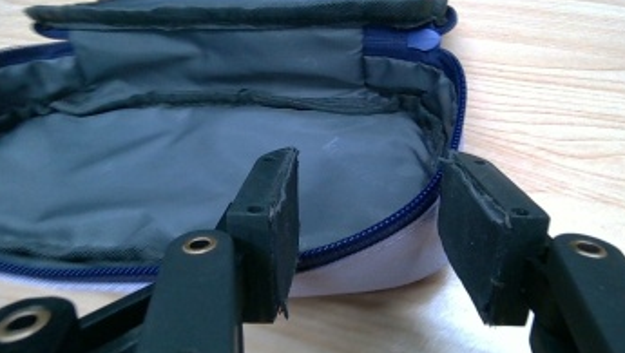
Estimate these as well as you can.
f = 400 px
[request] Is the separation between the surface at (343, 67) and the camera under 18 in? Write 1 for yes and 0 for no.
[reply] 1
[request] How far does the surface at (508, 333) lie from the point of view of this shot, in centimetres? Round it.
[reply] I'd estimate 12 cm.
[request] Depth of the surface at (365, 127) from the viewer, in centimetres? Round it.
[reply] The camera is 19 cm from the surface at (365, 127).
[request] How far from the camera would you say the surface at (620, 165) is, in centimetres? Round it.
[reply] The camera is 15 cm from the surface at (620, 165).
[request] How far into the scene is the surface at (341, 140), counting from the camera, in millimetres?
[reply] Its depth is about 184 mm.
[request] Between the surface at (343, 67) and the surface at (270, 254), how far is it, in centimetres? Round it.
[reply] Around 14 cm.
